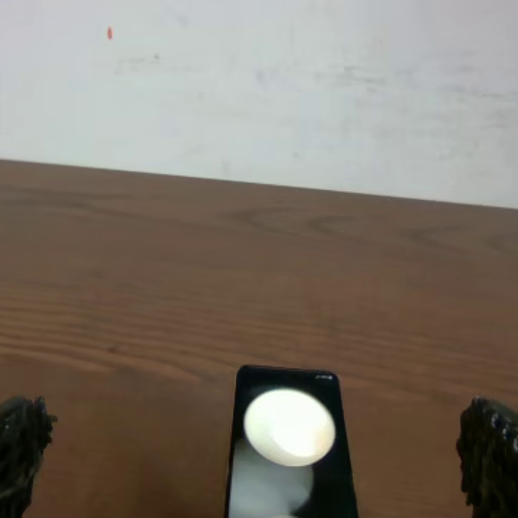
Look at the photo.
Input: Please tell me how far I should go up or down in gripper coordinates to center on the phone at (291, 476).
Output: Down by 14.9 cm.
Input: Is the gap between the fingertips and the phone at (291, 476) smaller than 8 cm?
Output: No.
